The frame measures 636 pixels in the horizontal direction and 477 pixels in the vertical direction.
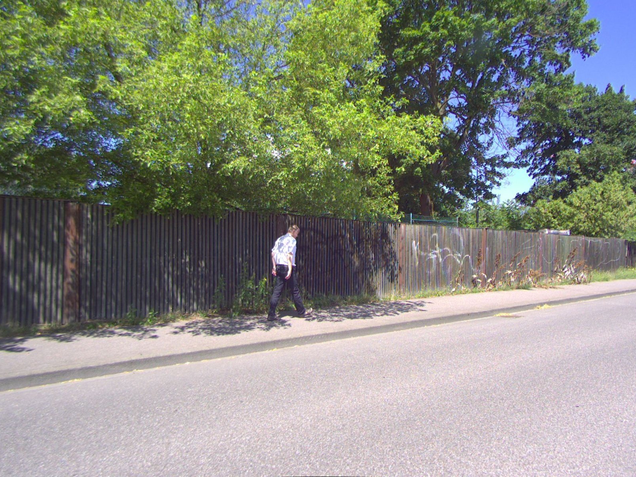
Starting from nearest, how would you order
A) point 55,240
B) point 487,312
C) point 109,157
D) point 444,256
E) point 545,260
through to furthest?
point 55,240 → point 109,157 → point 487,312 → point 444,256 → point 545,260

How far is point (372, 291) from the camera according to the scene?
34.3 ft

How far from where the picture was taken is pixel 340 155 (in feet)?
21.3

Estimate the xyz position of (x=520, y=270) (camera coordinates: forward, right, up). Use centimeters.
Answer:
(1503, 788, -118)

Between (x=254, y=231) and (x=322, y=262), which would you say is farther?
(x=322, y=262)

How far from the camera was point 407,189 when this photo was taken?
23.6 meters

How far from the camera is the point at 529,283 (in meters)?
14.7

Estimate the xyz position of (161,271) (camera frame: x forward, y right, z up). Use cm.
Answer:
(750, -298, -61)

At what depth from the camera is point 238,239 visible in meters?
8.41

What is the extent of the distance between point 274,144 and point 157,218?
8.61ft

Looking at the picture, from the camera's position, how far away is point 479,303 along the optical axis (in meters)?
9.56

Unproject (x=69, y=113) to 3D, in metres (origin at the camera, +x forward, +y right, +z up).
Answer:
(4.84, -3.03, 1.46)

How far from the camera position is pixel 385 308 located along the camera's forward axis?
866 cm

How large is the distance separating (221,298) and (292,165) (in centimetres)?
309

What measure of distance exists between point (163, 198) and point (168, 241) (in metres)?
0.84

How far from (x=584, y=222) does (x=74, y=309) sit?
30.4 meters

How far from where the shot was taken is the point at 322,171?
7.58 m

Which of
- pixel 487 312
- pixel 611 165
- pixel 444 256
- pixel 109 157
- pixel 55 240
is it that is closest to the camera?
pixel 55 240

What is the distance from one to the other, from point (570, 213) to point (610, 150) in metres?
5.36

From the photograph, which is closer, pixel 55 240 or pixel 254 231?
pixel 55 240

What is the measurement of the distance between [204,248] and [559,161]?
101 ft

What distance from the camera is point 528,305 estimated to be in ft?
34.1

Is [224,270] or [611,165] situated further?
[611,165]
